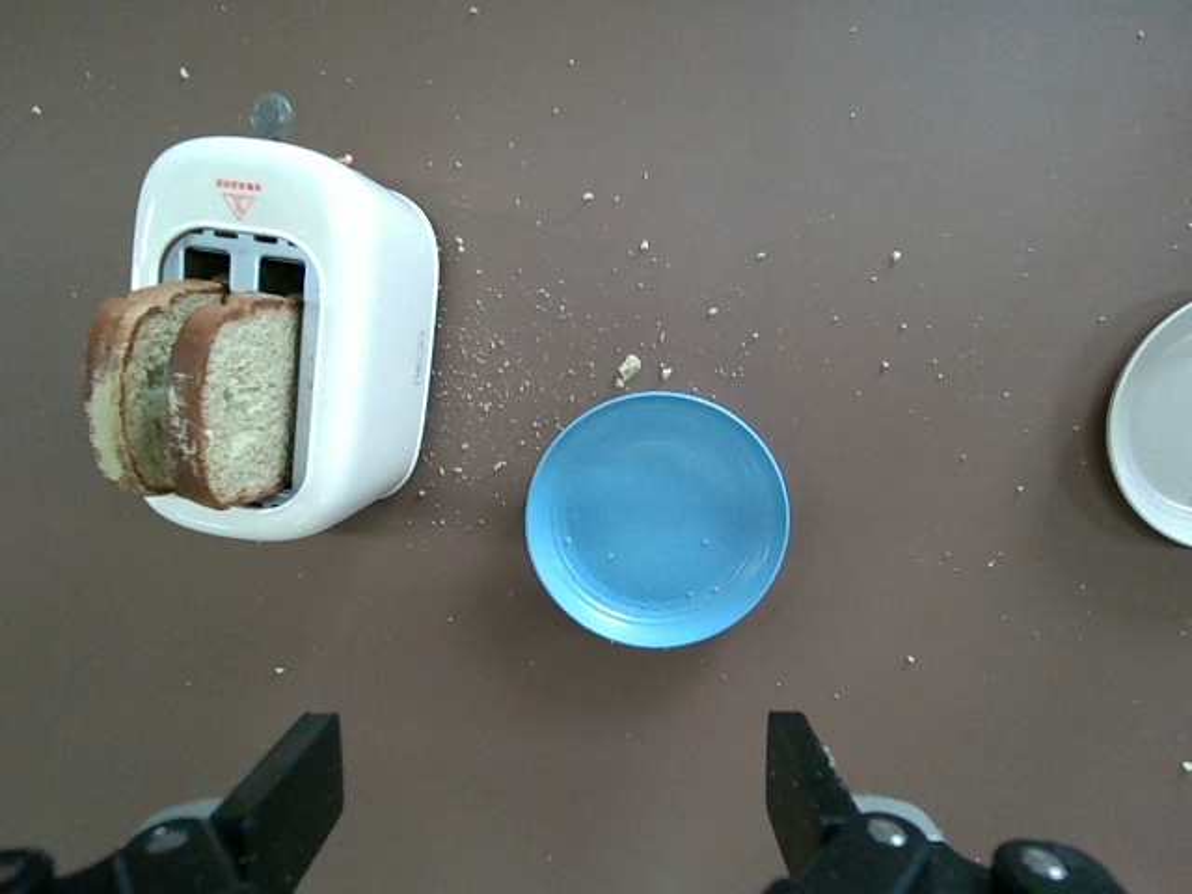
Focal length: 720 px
> Need the closer of the bread slice at 233,364 and the blue plate to the camera.
The bread slice.
> Determine whether the blue plate is wider than 40 centimetres. Answer yes or no.
No.
> If you stretched a string from the white toaster at 274,215 straight to the bread slice at 233,364, how long would it be? Use centimeters.
9.0 centimetres.
